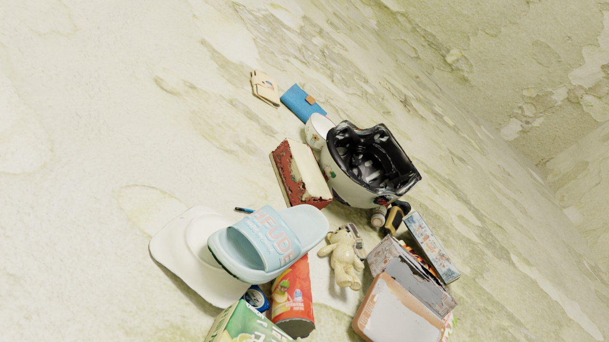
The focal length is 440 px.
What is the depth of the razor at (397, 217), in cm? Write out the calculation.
Opposite edges: (406, 201), (384, 234)
Actual span across the view ≈ 10.3 cm
Span in pixels = √((406 − 384)² + (234 − 201)²) = 40 px
Distance = focal length × actual span / span in pixels = 440 × 10.3 / 40 = 113.3 cm
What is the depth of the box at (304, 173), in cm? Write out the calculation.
Opposite edges: (286, 138), (319, 209)
Actual span across the view ≈ 17.3 cm
Span in pixels = √((319 − 286)² + (209 − 138)²) = 78 px
Distance = focal length × actual span / span in pixels = 440 × 17.3 / 78 = 97.6 cm
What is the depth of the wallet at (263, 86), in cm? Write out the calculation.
Opposite edges: (253, 70), (279, 107)
Actual span across the view ≈ 12.2 cm
Span in pixels = √((279 − 253)² + (107 − 70)²) = 45 px
Distance = focal length × actual span / span in pixels = 440 × 12.2 / 45 = 119.3 cm
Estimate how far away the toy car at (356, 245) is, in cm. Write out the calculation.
Opposite edges: (342, 224), (365, 258)
Actual span across the view ≈ 9.1 cm
Span in pixels = √((365 − 342)² + (258 − 224)²) = 41 px
Distance = focal length × actual span / span in pixels = 440 × 9.1 / 41 = 97.7 cm
